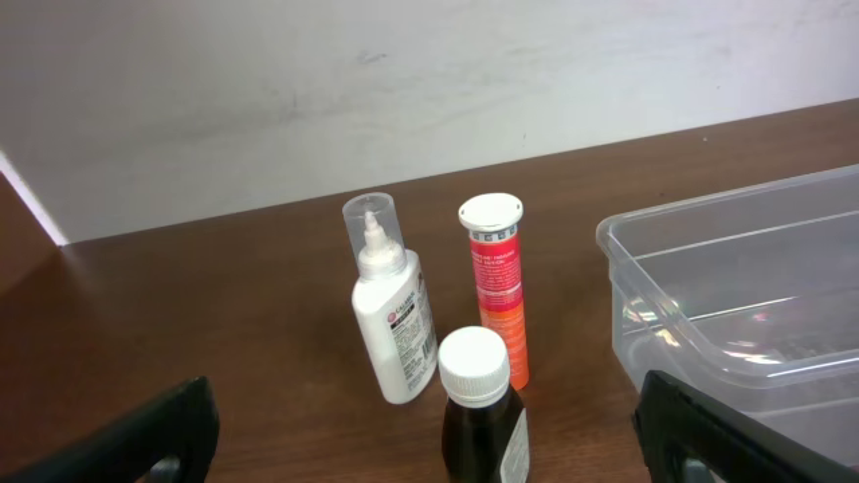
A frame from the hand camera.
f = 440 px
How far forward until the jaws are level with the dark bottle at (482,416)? 0.060 m
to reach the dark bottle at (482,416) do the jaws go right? yes
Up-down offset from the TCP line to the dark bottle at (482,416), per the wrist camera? down by 0.072 m
